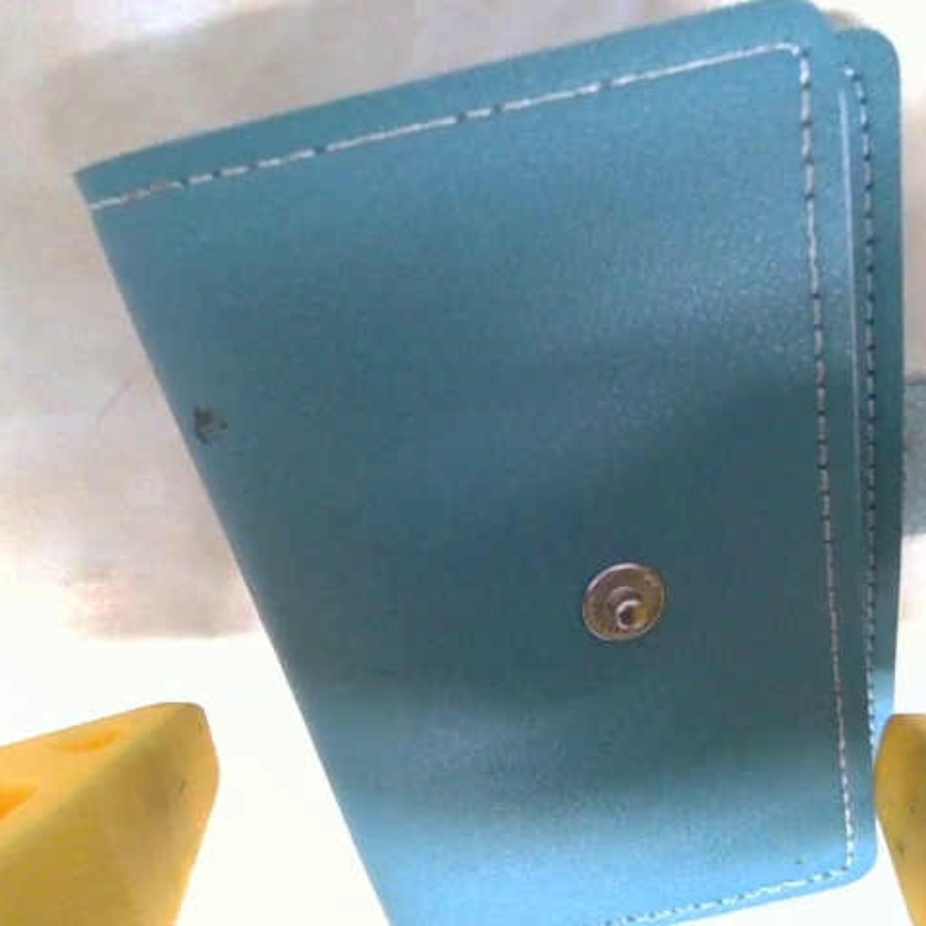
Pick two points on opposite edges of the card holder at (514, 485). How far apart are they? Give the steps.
Real span: about 7.6 cm
Opposite edges: (243, 573), (904, 418)
Apparent span = sqrt((904 - 243)^2 + (573 - 418)^2) = 679 px
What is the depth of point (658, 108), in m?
0.06
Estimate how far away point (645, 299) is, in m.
0.07
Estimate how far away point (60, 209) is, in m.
0.09
